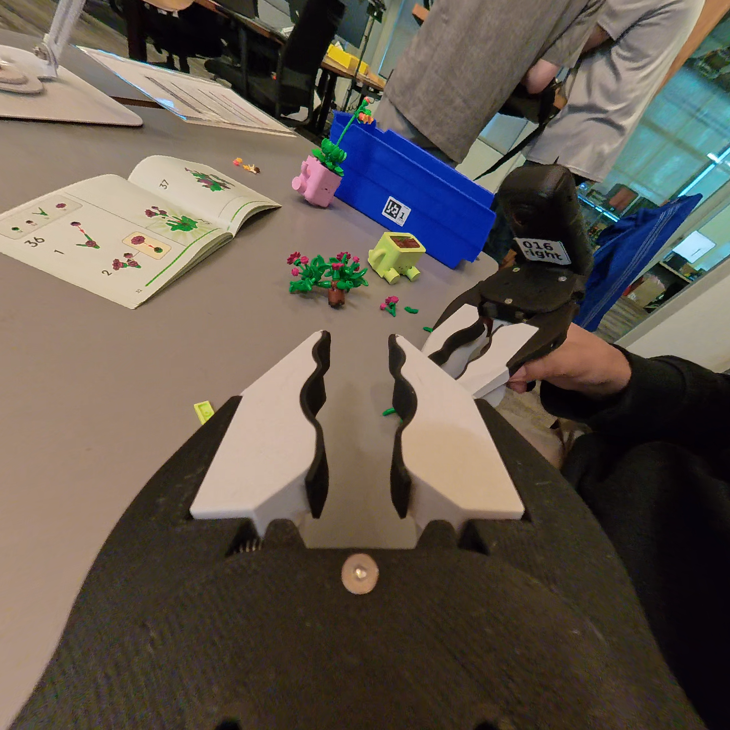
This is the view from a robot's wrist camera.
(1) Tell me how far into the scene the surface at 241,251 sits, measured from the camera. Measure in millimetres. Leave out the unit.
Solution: 296
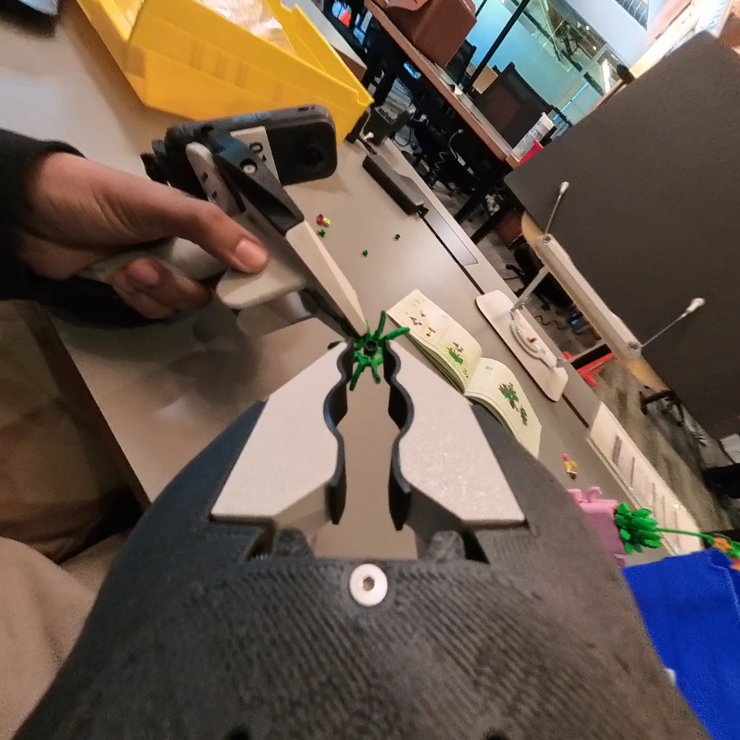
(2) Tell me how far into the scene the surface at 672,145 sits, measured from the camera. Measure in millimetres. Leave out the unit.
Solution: 414
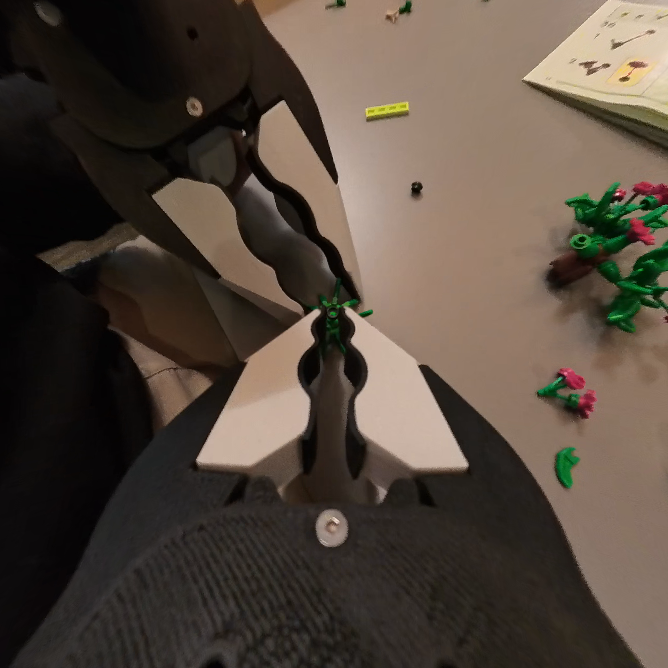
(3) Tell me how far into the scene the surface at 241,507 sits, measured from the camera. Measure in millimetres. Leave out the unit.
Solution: 53
